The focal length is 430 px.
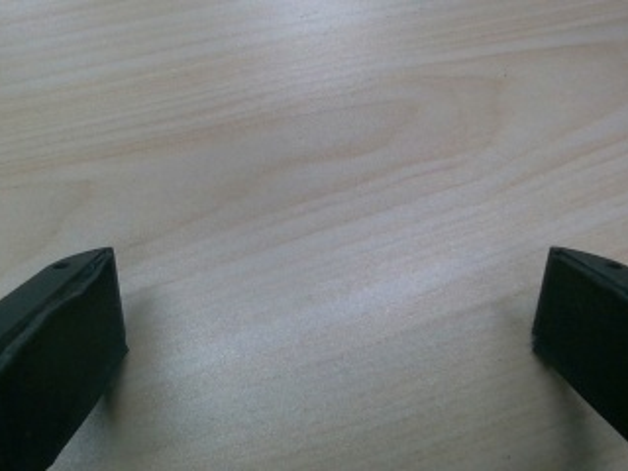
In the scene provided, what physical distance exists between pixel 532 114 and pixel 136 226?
0.393 feet

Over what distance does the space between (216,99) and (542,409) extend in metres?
0.118

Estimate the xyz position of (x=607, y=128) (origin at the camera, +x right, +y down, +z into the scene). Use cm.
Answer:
(8.7, -3.2, 13.2)

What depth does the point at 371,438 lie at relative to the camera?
9.0 centimetres

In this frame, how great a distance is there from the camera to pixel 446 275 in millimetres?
108

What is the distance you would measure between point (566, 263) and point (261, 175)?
75 mm

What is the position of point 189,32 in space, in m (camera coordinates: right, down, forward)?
(-0.043, -0.069, 0.142)

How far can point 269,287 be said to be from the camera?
104 millimetres

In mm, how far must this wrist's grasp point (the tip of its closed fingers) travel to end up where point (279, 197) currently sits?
21

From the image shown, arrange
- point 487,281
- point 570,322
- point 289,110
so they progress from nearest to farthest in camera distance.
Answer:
point 570,322 < point 487,281 < point 289,110

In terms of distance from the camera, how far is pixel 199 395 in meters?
0.091

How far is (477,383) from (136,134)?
4.40 inches

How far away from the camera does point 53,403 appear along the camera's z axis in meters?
0.061

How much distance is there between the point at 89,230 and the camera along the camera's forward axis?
10.7cm

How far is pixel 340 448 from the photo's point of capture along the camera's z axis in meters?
0.088

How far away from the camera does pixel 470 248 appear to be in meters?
0.112

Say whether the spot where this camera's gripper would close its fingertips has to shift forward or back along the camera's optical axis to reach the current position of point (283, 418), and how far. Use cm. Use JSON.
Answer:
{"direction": "back", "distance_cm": 2.4}

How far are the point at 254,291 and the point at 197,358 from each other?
0.066 feet

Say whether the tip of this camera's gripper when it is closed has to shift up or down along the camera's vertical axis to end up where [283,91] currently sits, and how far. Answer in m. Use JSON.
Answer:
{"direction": "up", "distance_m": 0.053}

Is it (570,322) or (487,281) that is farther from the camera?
(487,281)

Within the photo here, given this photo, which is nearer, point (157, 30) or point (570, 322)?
point (570, 322)

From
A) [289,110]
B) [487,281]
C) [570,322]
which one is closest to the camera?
[570,322]

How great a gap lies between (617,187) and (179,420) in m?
0.128

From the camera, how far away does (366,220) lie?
11.4 cm

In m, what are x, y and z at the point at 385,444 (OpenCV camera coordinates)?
(0.015, 0.043, 0.089)

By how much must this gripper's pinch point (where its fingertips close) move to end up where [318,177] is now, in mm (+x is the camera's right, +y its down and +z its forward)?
(0, -24, 5)
